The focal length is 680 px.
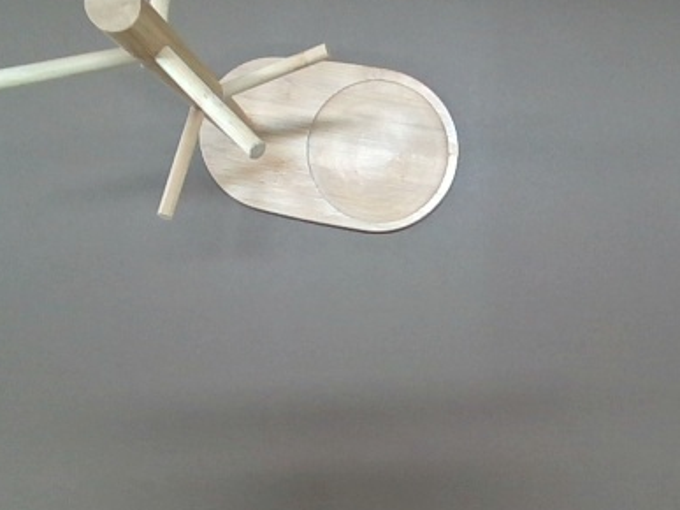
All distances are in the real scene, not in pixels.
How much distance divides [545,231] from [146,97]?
14.14 inches

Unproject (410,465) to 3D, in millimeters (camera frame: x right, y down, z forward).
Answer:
(62, 186, 588)

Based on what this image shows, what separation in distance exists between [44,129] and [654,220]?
0.529m

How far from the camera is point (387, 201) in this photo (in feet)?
1.903

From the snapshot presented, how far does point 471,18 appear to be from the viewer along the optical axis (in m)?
0.587

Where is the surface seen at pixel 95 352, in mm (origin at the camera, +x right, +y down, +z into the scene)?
(-210, 85, 601)

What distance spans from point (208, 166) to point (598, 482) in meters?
0.439

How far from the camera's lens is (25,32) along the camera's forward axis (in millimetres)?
603

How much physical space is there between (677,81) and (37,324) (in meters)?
0.591

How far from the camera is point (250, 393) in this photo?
0.595 m

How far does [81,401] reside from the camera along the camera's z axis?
1.972 feet

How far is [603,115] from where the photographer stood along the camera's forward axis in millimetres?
581

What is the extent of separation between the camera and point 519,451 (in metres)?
0.584

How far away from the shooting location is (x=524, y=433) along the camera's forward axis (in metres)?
0.584

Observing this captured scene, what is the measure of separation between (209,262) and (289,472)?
19.5 cm

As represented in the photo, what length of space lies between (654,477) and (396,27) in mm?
456

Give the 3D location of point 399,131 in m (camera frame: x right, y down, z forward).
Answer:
(0.051, -0.103, 0.579)

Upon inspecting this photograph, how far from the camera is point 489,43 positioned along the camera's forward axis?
586 millimetres
